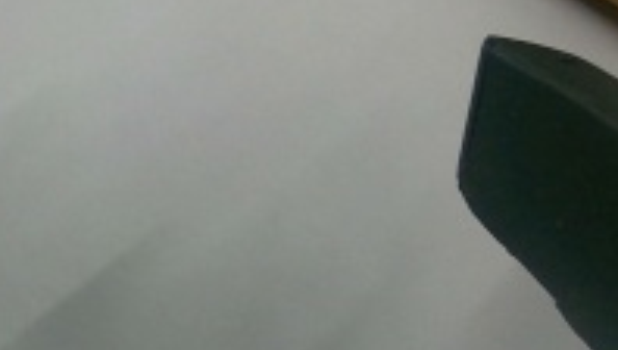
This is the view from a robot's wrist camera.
Is it the spot at x=42, y=332 or the spot at x=201, y=120 that's closer to the camera? The spot at x=42, y=332.
Work out how far the spot at x=575, y=207 is from the camera's viewpoint. 87 mm.
Tell me the distance between the spot at x=29, y=89 and the spot at x=575, y=207. 110 mm.
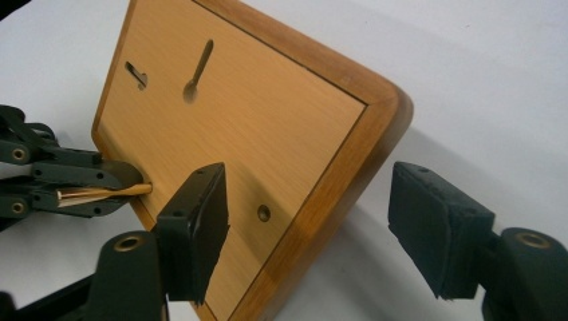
Work out how far the spot at x=249, y=216 is from the camera's viewpoint. 117 mm.
Tell me the distance between the spot at x=366, y=170 and the spot at x=249, y=254. 58 mm.
